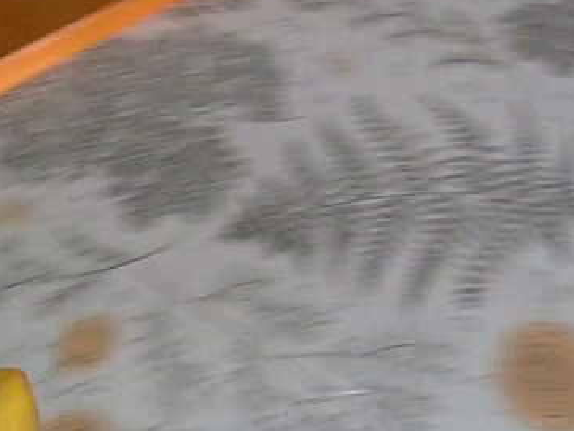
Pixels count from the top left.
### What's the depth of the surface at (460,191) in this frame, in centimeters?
The camera is 26.0 centimeters from the surface at (460,191).

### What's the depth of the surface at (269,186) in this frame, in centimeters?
The camera is 26.7 centimeters from the surface at (269,186).

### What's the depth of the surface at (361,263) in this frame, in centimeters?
The camera is 25.1 centimeters from the surface at (361,263).

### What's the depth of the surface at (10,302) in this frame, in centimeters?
The camera is 25.5 centimeters from the surface at (10,302).

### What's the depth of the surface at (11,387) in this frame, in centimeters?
The camera is 8.6 centimeters from the surface at (11,387).

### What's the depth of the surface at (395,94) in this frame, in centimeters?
The camera is 28.1 centimeters from the surface at (395,94).

